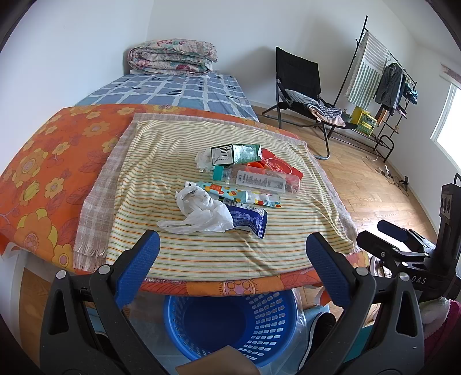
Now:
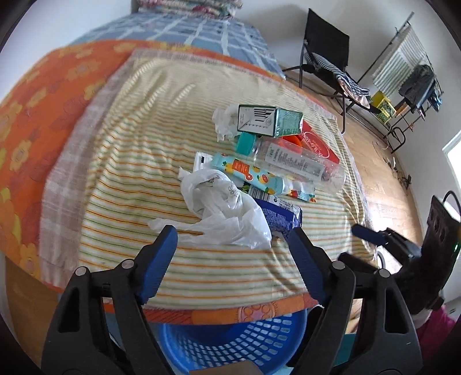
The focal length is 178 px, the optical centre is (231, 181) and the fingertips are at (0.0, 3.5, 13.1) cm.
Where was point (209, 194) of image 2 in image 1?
[193, 201]
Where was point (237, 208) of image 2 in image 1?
[210, 206]
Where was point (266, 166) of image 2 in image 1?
[236, 186]
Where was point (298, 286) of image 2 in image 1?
[272, 267]
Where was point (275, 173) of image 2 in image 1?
[242, 189]
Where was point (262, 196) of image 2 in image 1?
[232, 203]
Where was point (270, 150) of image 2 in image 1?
[239, 176]
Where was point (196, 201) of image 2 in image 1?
[186, 207]
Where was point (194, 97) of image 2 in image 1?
[182, 147]
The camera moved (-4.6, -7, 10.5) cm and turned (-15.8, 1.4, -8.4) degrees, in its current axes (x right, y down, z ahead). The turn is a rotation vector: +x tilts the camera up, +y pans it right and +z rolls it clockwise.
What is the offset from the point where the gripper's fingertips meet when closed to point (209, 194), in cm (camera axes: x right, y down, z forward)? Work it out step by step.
Match in image 1: (193, 201)
Lens distortion: small
Without the rotation = (193, 201) rotated by (15.8, -1.4, 8.4) degrees = (189, 145)
Shift in y = 145 - 194 = -49 px
Pixels from centre = 145 - 181 = -36 px
Depth = (focal length * move down - pixels from centre * move ahead) / shift = (178 * (-7) - (-36) * 10.5) / (-49) = (-1246 - (-378)) / (-49) = -868 / (-49) = 17.7 cm
Right of the camera = (x - centre x) * depth / focal length = (209 - 231) * 17.7 / 178 = -2.2 cm
Down from the camera = (y - centre y) * depth / focal length = (194 - 181) * 17.7 / 178 = 1.3 cm
Offset = (right, down, depth) - fingertips = (-2.2, 1.3, 17.7) - (0.0, 3.5, 13.1) = (-2.2, -2.2, 4.6) cm
Would closing now pinch that exact spot? no
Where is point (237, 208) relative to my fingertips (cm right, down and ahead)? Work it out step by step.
Match in image 1: (210, 206)
Lens distortion: small
Without the rotation = (210, 206) rotated by (15.8, -1.4, 8.4) degrees = (206, 153)
Shift in y = 153 - 208 = -55 px
Pixels from centre = 153 - 181 = -28 px
Depth = (focal length * move down - pixels from centre * move ahead) / shift = (178 * (-7) - (-28) * 10.5) / (-55) = (-1246 - (-294)) / (-55) = -952 / (-55) = 17.3 cm
Right of the camera = (x - centre x) * depth / focal length = (237 - 231) * 17.3 / 178 = 0.6 cm
Down from the camera = (y - centre y) * depth / focal length = (208 - 181) * 17.3 / 178 = 2.6 cm
Offset = (right, down, depth) - fingertips = (0.6, 2.6, 17.3) - (0.0, 3.5, 13.1) = (0.6, -0.9, 4.2) cm
Would closing now pinch that exact spot? no
